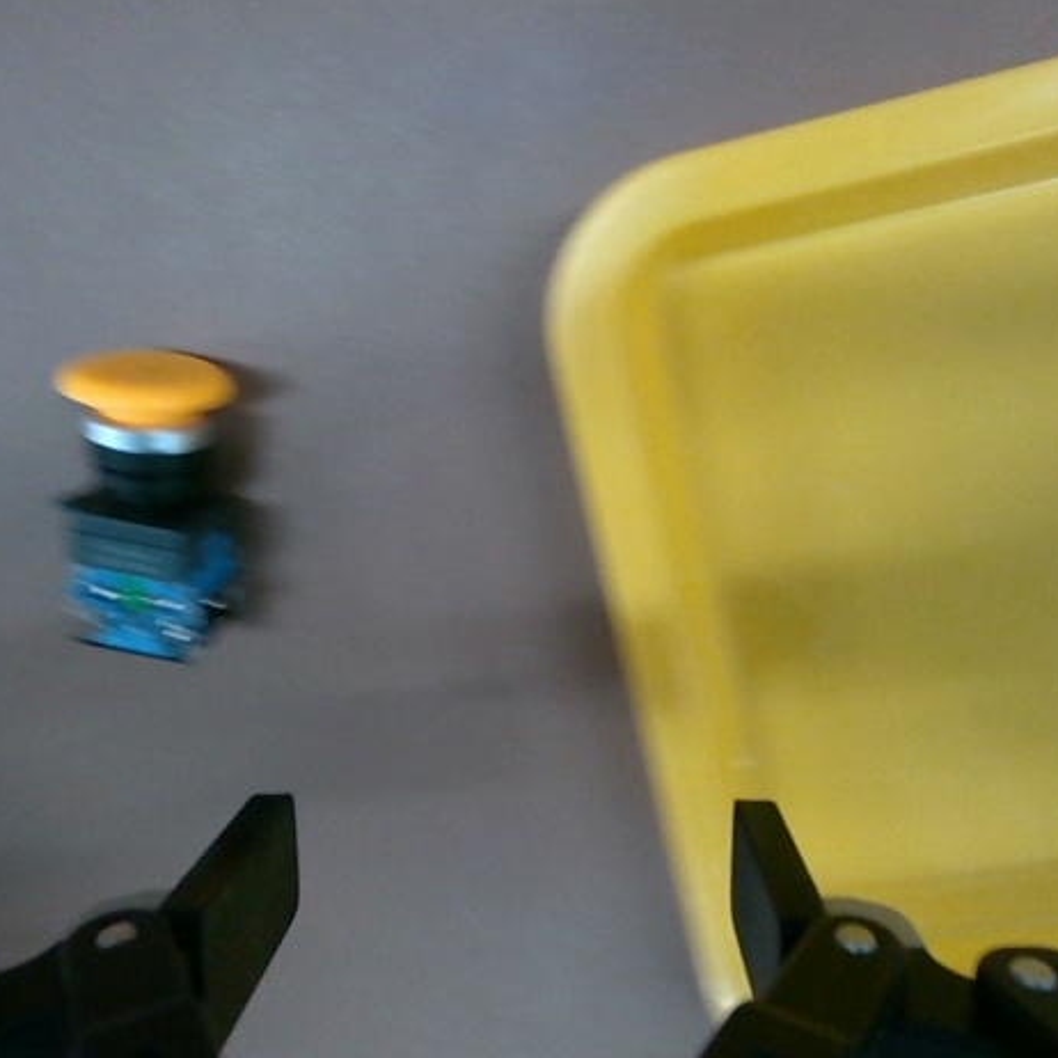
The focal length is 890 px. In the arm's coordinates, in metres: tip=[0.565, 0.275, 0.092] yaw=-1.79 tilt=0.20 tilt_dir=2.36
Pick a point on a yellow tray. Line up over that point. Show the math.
Yellow tray: pixel (933, 372)
Where the gripper would land: (575, 625)
Error right in the picture ≈ 0.092 m
Error up in the picture ≈ 0.074 m
Picture right, in the arm's axes = (cos(yaw), sin(yaw)) = (cos(-1.79), sin(-1.79)) = (-0.217, -0.976)
Picture up, in the arm's axes = (-sin(yaw), cos(yaw)) = (0.976, -0.217)
Move = error right × picture right + error up × picture up = 0.092 × (-0.217, -0.976) + 0.074 × (0.976, -0.217) = (0.052, -0.106) m
New position = tip + move = (0.565, 0.275) + (0.052, -0.106) = (0.617, 0.169) m
Distance to move = √(0.052² + (-0.106)²) = 0.118 m
Lined up to begin with (within 0.02 m)? 0.118 ≥ 0.02, so no
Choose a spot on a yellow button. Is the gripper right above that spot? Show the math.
Yellow button: pixel (140, 388)
Where the gripper would land: (575, 625)
Error right in the picture ≈ -0.101 m
Error up in the picture ≈ 0.074 m
Picture right, in the arm's axes = (cos(yaw), sin(yaw)) = (cos(-1.79), sin(-1.79)) = (-0.217, -0.976)
Picture up, in the arm's axes = (-sin(yaw), cos(yaw)) = (0.976, -0.217)
Move = error right × picture right + error up × picture up = -0.101 × (-0.217, -0.976) + 0.074 × (0.976, -0.217) = (0.094, 0.083) m
New position = tip + move = (0.565, 0.275) + (0.094, 0.083) = (0.659, 0.358) m
Distance to move = √(0.094² + 0.083²) = 0.125 m
Lined up (within 0.02 m)? 0.125 ≥ 0.02, so no
